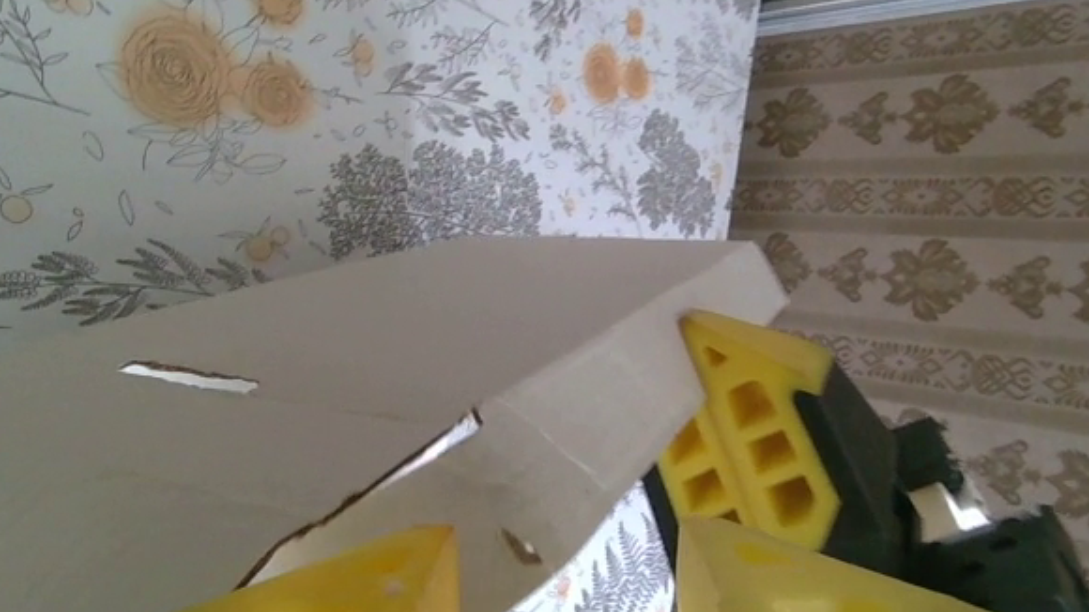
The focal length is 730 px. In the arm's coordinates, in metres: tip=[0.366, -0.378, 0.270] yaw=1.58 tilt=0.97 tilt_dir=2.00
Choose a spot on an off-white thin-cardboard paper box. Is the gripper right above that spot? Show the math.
Off-white thin-cardboard paper box: at (119, 494)
Spot straight below the gripper: (378, 490)
Error right in the picture ≈ -0.024 m
Error up in the picture ≈ -0.002 m
Picture right, in the arm's axes = (cos(yaw), sin(yaw)) = (cos(1.58), sin(1.58)) = (-0.009, 1.000)
Picture up, in the arm's axes = (-sin(yaw), cos(yaw)) = (-1.000, -0.009)
Move = error right × picture right + error up × picture up = -0.024 × (-0.009, 1.000) + (-0.002) × (-1.000, -0.009) = (0.002, -0.024) m
New position = tip + move = (0.366, -0.378) + (0.002, -0.024) = (0.368, -0.402) m
Distance to move = √(0.002² + (-0.024)²) = 0.024 m
Lined up (within 0.02 m)? 0.024 ≥ 0.02, so no
